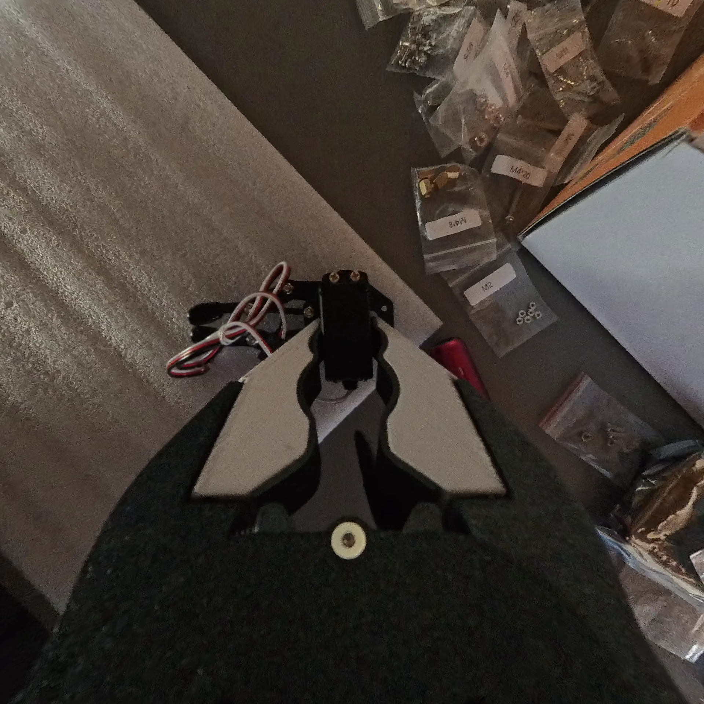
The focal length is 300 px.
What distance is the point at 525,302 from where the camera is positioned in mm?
172

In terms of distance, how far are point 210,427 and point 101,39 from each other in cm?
24.4

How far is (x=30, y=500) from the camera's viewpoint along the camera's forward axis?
176 mm

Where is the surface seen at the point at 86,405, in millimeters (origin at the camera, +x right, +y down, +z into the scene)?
(-156, 32, 173)

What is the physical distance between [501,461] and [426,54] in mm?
218

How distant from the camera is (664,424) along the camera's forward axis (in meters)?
0.173

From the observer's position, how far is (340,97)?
0.171 meters

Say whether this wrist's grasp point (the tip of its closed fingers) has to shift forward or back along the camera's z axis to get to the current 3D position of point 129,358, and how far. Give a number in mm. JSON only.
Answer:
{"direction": "forward", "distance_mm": 20}

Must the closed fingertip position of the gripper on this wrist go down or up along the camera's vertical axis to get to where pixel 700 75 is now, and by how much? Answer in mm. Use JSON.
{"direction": "up", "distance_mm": 97}

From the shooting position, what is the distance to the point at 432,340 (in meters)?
0.174

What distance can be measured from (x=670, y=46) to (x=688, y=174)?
16.1 cm

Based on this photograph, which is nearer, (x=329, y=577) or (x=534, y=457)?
(x=329, y=577)

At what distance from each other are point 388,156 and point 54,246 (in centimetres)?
20.2

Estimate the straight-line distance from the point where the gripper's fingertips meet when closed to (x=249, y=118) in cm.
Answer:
13.6

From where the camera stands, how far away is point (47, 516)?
0.578 feet

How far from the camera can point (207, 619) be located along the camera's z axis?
0.140 ft

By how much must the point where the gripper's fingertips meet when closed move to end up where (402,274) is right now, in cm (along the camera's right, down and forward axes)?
(3.0, -3.0, 2.1)

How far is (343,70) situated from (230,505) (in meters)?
0.224

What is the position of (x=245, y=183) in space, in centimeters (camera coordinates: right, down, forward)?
(-6.2, -9.8, 17.1)

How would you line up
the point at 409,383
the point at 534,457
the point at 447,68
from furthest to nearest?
the point at 447,68
the point at 409,383
the point at 534,457

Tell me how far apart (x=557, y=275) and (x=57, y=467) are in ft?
1.022

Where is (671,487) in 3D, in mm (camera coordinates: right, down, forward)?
(168, 71, 155)

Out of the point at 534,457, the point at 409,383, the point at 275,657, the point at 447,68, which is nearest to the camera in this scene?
the point at 275,657

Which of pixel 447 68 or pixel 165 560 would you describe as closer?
pixel 165 560

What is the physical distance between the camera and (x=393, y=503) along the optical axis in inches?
6.91

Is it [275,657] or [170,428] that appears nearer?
[275,657]

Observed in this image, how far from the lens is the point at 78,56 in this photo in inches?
6.69
